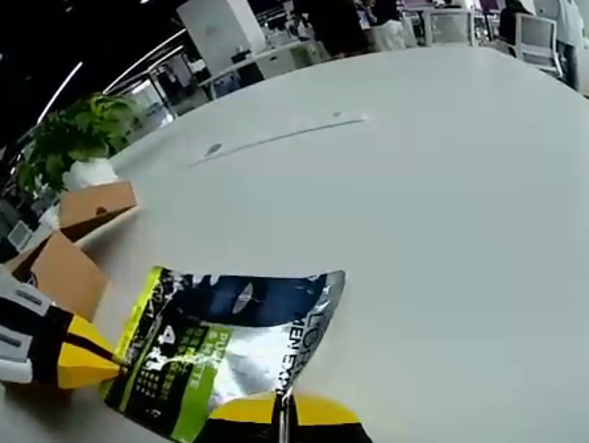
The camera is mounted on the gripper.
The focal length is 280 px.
Depth-wise, which is further back, the spot at (477, 302) or the spot at (77, 124)? Answer: The spot at (77, 124)
Which is farther out, the spot at (489, 173) or the spot at (179, 79)? Answer: The spot at (179, 79)
What's the range from the camera to the spot at (67, 179) in meters? Answer: About 0.57 m
Depth to the spot at (472, 388), please. (in meters) Answer: About 0.09 m
What's the camera's distance to the spot at (428, 364) in meters? Answer: About 0.11 m
